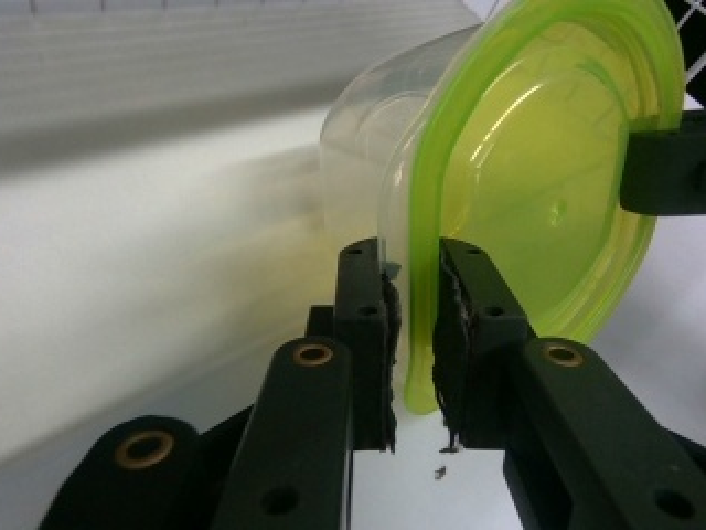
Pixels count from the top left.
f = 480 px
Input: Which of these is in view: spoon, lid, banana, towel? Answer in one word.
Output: Lid
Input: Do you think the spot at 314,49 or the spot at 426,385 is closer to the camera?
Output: The spot at 426,385.
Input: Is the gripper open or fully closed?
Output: The gripper is partly open, with its fingers on either side of an object's edge.
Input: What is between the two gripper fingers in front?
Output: The rim of a clear plastic container with a green lid is between them.
